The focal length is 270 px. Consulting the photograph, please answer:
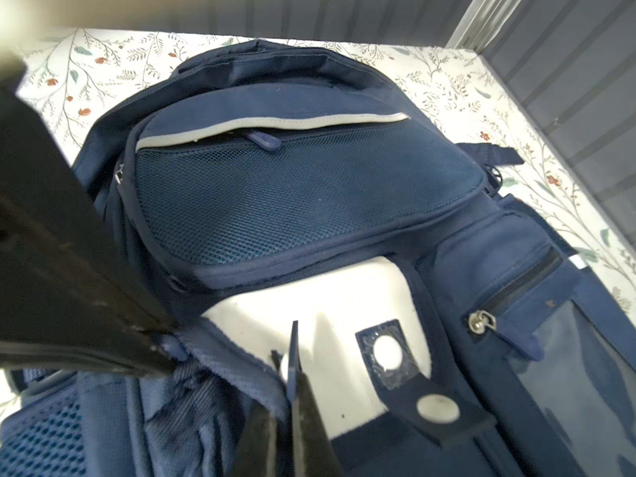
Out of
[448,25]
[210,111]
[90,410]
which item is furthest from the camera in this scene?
[448,25]

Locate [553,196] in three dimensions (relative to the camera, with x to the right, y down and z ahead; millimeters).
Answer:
(276, -48, 353)

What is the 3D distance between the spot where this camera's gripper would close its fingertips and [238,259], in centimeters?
4.8

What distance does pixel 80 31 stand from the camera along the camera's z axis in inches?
11.48

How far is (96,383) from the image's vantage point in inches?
3.57

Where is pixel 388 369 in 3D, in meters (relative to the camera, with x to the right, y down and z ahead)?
(0.030, 0.054, 0.124)

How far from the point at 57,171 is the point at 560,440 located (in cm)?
22.3

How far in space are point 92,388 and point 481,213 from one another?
0.229m

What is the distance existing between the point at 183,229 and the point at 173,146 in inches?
2.13

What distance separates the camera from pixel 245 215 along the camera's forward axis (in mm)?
125

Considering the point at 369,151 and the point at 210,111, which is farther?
the point at 369,151

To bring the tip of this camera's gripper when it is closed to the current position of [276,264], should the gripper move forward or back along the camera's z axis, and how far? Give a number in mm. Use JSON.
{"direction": "forward", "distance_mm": 24}

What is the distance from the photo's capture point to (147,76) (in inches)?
11.24

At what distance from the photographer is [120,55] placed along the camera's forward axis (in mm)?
290

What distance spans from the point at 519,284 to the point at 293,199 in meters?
0.142

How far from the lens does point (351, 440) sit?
0.108 m

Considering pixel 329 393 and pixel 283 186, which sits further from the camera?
pixel 283 186

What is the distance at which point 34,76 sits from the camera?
9.79 inches

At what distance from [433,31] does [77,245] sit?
0.608m

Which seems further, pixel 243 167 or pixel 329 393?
pixel 243 167

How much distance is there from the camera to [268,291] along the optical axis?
12.0 cm

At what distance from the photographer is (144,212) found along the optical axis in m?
0.114

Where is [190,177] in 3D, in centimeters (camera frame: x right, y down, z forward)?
(-6.5, -2.9, 13.0)

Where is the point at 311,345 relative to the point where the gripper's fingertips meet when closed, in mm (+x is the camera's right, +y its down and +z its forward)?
(9, -6, 21)

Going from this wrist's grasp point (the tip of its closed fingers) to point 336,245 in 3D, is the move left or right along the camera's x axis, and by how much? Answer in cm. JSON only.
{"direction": "right", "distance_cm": 2.0}

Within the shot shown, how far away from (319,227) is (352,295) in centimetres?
3.5

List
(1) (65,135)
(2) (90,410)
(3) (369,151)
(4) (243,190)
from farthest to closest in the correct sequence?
(1) (65,135) → (3) (369,151) → (4) (243,190) → (2) (90,410)
